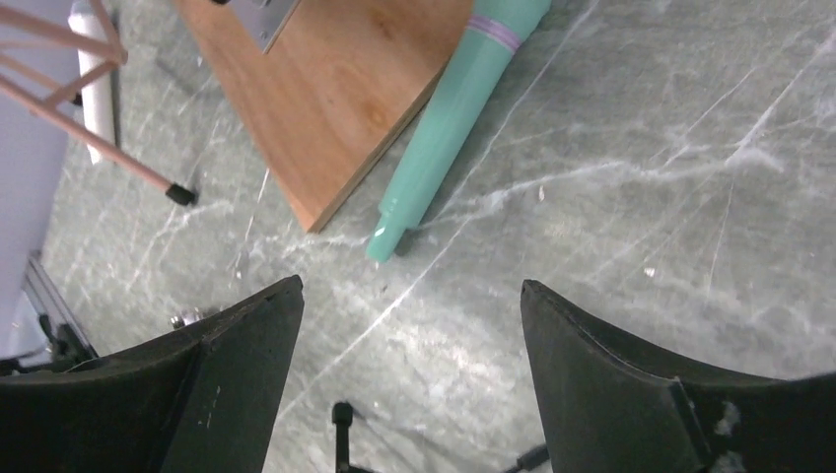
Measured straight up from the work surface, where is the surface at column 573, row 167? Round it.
Its height is 0.00 metres.
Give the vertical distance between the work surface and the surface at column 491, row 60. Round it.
It's 0.03 metres up.
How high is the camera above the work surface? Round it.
It's 0.27 metres up.
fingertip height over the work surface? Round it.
The drop is 0.14 metres.
